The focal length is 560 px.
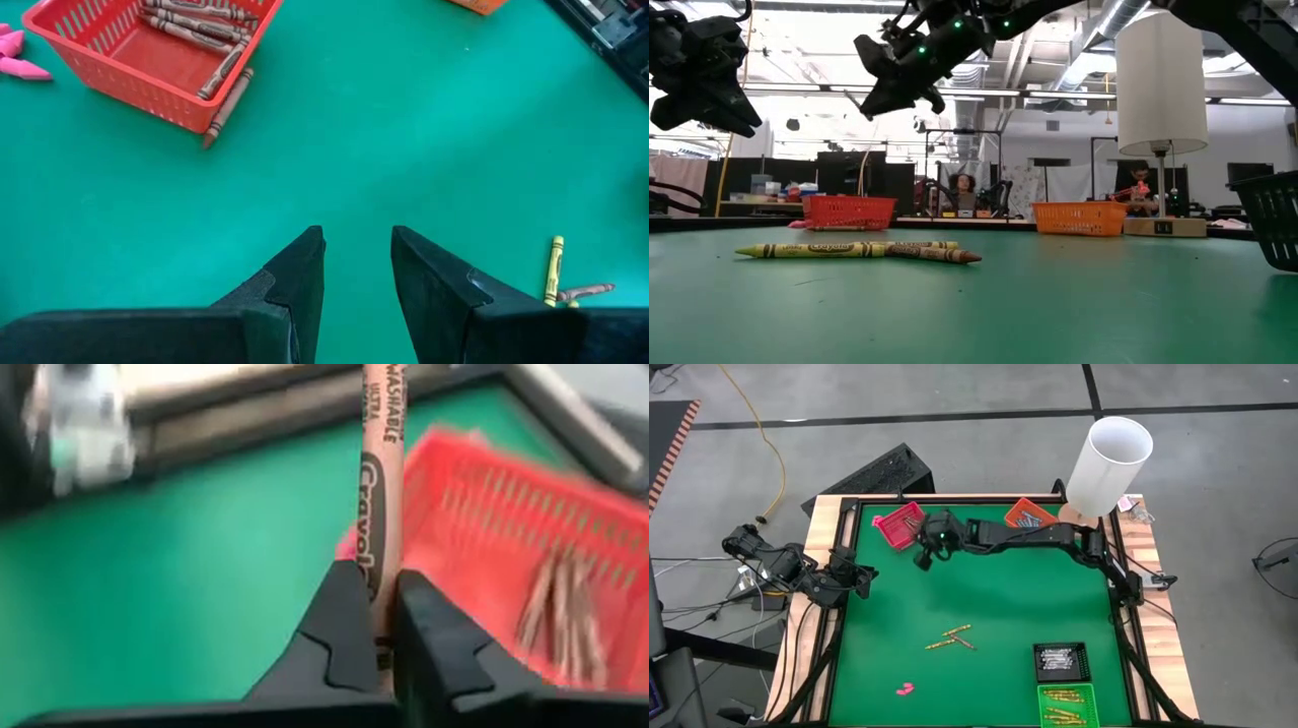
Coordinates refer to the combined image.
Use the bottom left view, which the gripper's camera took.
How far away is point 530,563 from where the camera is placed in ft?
1.07

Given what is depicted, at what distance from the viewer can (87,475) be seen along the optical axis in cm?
36.9

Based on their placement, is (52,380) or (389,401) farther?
(52,380)

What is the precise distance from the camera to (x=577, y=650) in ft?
0.93

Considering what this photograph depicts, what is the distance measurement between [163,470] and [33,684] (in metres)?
0.15

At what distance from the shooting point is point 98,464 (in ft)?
1.21

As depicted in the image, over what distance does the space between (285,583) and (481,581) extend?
11.5cm

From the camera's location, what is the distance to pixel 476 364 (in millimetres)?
424

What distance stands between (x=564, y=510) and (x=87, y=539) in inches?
11.31

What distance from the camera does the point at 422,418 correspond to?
411mm

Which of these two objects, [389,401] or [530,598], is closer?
[389,401]

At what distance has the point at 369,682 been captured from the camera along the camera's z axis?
0.217 ft

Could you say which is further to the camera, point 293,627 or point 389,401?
point 293,627

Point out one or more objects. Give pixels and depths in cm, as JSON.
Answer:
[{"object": "brown crayon", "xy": [377, 447], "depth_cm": 10.1}, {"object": "red basket", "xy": [554, 571], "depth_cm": 31.4}]

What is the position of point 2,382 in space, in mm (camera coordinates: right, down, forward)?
(-143, -73, 242)

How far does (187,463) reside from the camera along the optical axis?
0.38m

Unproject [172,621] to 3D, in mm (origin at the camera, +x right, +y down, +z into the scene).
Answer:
(-85, 42, 321)

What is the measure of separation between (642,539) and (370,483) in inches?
9.59
